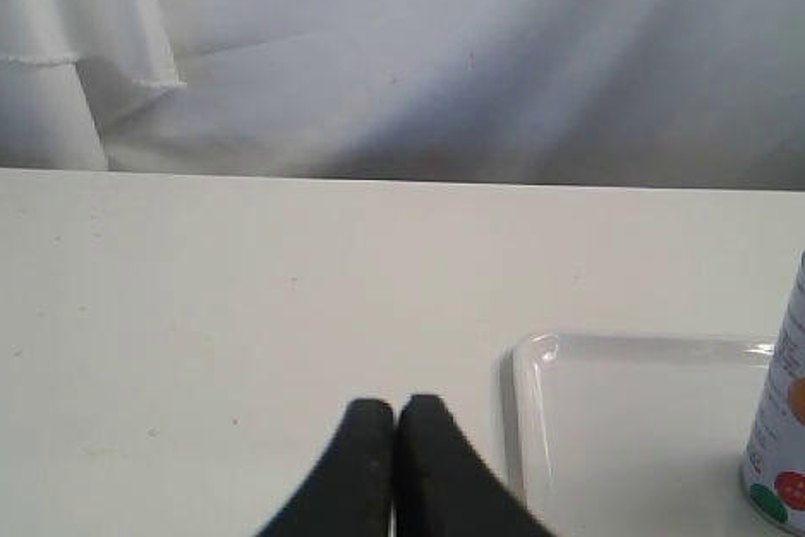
Q: Fingertips to the tray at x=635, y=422: how far? Measure in m.
A: 0.355 m
